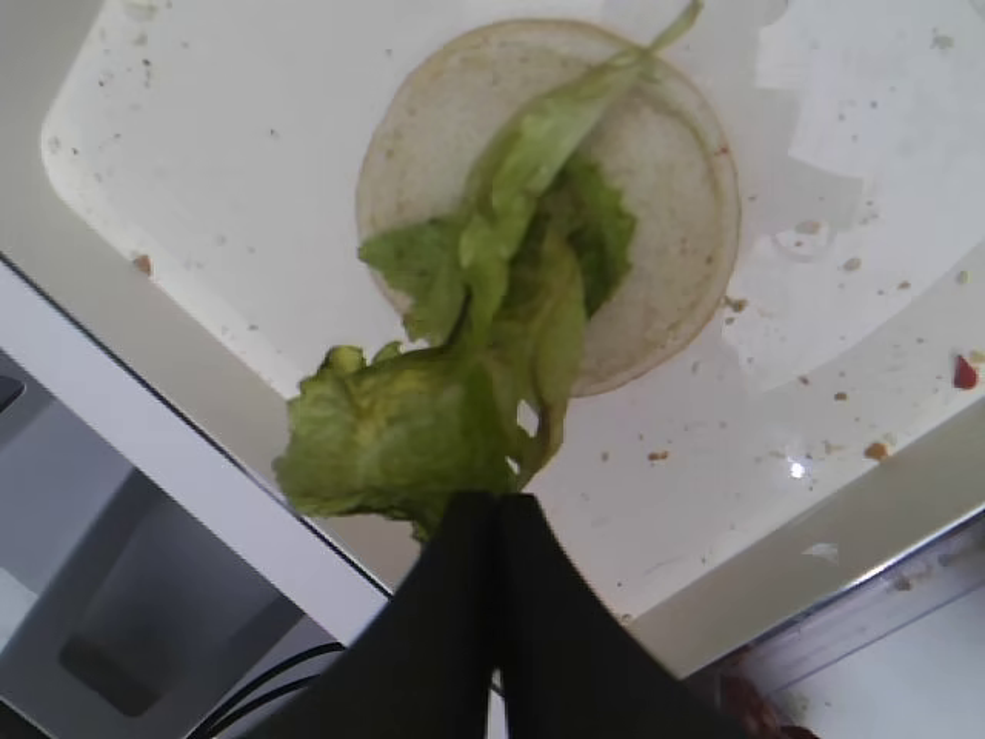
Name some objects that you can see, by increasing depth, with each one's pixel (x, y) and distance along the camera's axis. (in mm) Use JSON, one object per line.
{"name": "round tortilla", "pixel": [664, 147], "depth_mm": 175}
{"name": "white plastic tray", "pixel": [222, 143], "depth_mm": 210}
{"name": "gray plastic part", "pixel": [151, 619], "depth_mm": 424}

